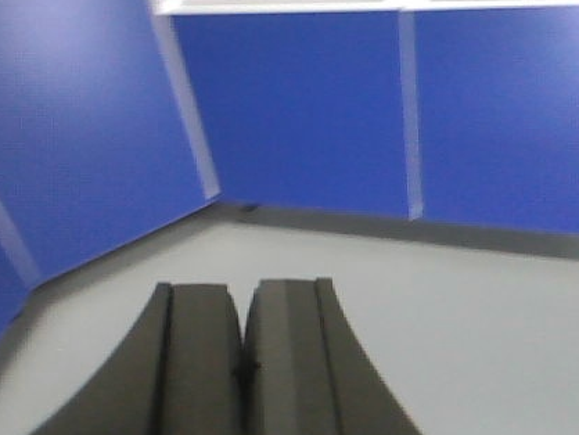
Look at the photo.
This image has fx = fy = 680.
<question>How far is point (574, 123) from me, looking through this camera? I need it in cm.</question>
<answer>101.7 cm</answer>
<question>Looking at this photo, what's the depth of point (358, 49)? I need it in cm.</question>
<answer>101.7 cm</answer>
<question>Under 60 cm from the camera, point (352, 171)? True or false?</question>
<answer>false</answer>
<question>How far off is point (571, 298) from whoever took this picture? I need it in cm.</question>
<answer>117.2 cm</answer>
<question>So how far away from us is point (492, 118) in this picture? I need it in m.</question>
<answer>1.045 m</answer>
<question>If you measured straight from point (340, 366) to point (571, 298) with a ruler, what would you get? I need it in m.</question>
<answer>1.171 m</answer>
